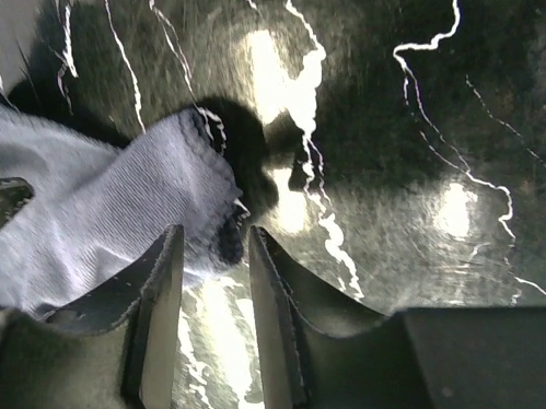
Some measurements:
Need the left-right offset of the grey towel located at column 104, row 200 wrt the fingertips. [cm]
4.4 cm to the left

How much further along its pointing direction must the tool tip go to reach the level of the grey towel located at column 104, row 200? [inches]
~0.9 in

